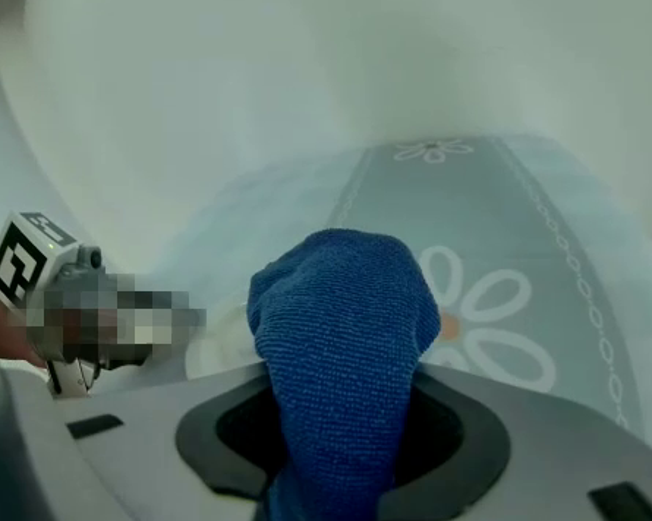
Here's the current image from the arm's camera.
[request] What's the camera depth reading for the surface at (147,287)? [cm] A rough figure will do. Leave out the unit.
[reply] 34
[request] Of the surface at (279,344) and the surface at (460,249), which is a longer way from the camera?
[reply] surface at (460,249)
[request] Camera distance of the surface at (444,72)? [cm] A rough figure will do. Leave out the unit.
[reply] 30
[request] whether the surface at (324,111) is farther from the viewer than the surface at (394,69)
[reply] Yes
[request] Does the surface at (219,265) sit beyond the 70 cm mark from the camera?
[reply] No
